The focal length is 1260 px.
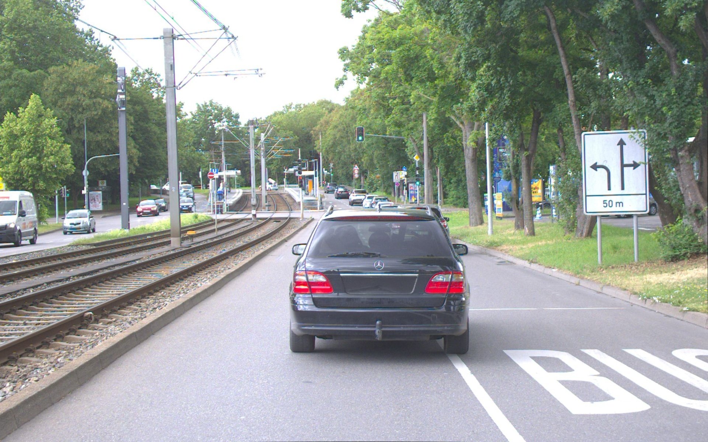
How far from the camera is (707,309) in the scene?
16.1 metres

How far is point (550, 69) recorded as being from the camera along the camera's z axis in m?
34.7

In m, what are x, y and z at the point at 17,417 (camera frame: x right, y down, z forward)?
(-2.19, 1.31, 8.28)

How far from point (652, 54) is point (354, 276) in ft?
43.8

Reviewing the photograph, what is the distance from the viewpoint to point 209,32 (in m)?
42.8

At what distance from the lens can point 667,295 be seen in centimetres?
1824

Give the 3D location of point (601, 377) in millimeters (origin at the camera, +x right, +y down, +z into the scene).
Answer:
(2248, 1442, 11370)

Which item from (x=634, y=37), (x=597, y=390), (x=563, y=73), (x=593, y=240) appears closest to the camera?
(x=597, y=390)

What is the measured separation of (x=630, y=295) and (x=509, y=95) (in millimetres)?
16409

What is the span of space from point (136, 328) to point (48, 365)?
2936 mm

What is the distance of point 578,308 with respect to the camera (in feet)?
61.0

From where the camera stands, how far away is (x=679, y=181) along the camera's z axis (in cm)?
2461

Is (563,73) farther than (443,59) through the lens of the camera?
No

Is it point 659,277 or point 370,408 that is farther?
point 659,277

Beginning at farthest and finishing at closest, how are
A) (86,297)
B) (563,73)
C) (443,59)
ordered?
(443,59), (563,73), (86,297)

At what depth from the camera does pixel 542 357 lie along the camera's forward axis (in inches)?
502

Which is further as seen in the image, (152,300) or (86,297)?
(86,297)

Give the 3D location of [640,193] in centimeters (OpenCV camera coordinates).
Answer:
(558, -45, 2437)

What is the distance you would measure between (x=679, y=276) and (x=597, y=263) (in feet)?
13.7

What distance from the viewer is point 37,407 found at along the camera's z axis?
8.68 metres

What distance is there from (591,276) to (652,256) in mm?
2225

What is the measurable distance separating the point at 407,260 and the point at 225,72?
32085mm

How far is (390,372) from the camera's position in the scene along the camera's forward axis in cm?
1160
